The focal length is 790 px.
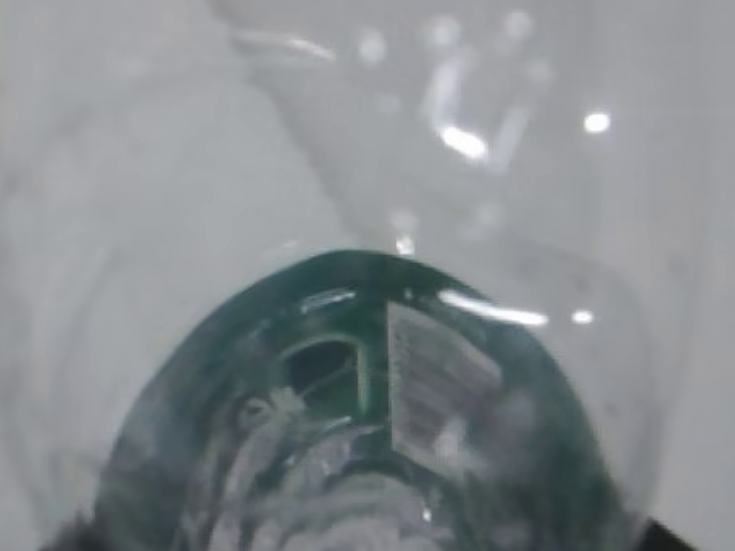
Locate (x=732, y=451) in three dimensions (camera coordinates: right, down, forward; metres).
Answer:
(0.177, 0.086, 0.389)

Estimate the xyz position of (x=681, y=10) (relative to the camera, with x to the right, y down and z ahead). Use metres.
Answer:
(0.138, -0.116, 0.350)

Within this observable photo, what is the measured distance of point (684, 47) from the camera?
353 mm

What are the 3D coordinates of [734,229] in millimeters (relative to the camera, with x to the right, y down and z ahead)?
(170, -21, 370)

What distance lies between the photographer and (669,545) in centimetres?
7.9

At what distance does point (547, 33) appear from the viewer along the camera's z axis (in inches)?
14.00

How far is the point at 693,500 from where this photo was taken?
39.3 cm

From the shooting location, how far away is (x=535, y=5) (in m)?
0.354

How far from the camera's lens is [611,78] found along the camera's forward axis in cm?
35.8

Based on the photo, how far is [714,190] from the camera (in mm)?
363

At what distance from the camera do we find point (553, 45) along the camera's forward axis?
1.170ft

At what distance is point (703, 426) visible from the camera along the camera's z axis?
0.388 metres
